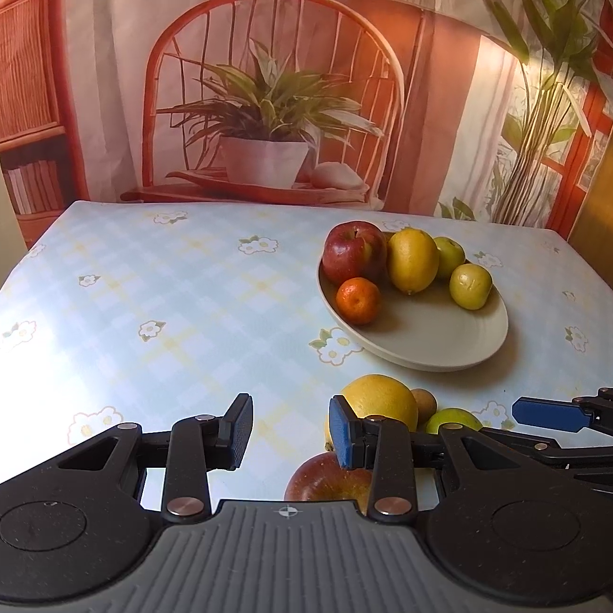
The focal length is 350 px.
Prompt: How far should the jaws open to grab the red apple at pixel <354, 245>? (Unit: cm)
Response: roughly 6.0 cm

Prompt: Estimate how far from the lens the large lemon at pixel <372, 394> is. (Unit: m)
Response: roughly 0.202 m

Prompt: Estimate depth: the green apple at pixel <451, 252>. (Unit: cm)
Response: roughly 34.0 cm

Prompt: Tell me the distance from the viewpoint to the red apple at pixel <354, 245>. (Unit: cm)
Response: roughly 30.5 cm

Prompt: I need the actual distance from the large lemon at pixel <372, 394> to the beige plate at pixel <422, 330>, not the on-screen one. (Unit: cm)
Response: roughly 13.9 cm

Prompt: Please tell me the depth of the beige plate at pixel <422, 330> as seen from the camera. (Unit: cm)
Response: roughly 31.3 cm

